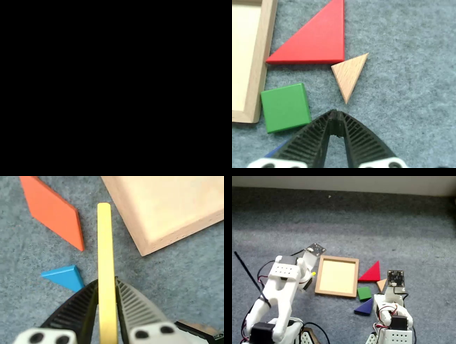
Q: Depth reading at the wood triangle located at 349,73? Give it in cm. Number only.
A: 13.1
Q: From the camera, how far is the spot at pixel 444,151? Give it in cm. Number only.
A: 13.2
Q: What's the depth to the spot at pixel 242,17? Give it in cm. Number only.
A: 14.8
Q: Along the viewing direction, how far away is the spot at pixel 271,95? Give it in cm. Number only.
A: 12.9
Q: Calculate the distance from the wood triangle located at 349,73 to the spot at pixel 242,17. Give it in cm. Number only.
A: 11.5
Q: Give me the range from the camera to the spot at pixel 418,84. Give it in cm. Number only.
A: 14.1
